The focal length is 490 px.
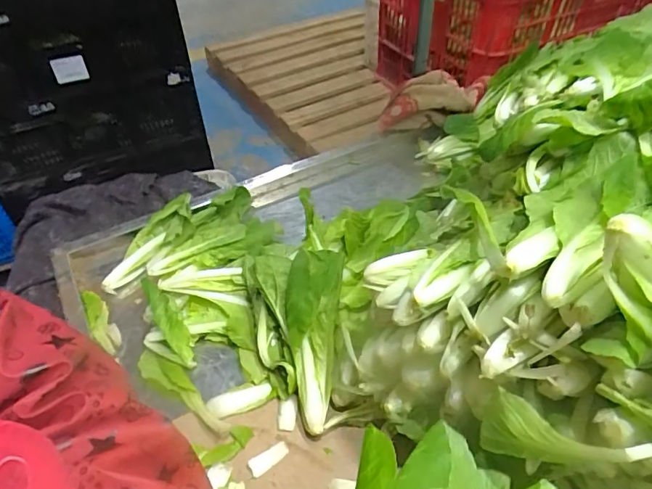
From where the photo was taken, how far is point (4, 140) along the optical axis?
3.685 feet

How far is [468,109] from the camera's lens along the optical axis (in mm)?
743

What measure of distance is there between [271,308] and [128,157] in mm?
999

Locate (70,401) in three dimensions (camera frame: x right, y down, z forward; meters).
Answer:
(-0.146, 0.089, 0.278)

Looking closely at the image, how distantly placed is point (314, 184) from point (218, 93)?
1573 millimetres

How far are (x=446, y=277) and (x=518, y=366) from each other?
0.081 m

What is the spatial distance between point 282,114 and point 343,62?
389mm

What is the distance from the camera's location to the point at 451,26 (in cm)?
102.0

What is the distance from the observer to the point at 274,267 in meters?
0.483

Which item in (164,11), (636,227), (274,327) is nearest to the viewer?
(636,227)

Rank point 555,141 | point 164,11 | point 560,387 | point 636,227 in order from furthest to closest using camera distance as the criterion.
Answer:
1. point 164,11
2. point 555,141
3. point 560,387
4. point 636,227

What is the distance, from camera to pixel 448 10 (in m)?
0.928

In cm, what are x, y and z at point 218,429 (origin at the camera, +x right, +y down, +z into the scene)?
(-9.9, 16.9, 44.7)

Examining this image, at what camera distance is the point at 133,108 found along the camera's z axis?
124.1 centimetres

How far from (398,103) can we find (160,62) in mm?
715

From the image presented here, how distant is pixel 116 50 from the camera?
113.4 cm

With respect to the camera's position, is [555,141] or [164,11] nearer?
[555,141]

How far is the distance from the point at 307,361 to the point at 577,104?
332 millimetres

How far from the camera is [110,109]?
48.10 inches

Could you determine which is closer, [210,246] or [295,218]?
[210,246]

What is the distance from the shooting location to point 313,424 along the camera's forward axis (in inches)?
17.29

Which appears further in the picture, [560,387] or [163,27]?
[163,27]

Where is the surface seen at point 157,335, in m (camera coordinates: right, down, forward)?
(-0.176, 0.095, 0.510)
